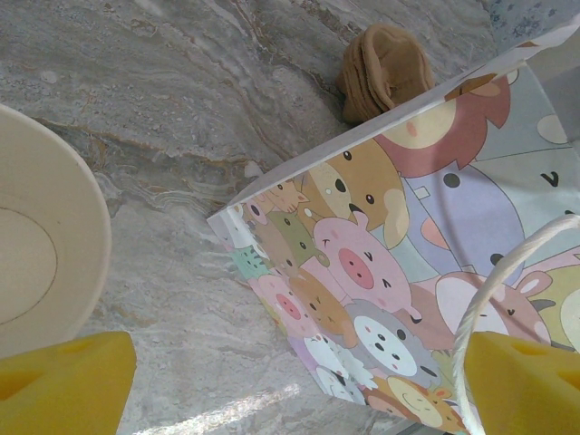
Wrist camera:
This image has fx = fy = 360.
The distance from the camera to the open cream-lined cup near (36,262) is 7 inches.
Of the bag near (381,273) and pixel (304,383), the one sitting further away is pixel (304,383).
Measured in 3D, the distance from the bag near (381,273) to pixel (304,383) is 8 inches.
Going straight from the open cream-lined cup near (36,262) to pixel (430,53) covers 23 inches.
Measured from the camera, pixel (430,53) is 22 inches away.
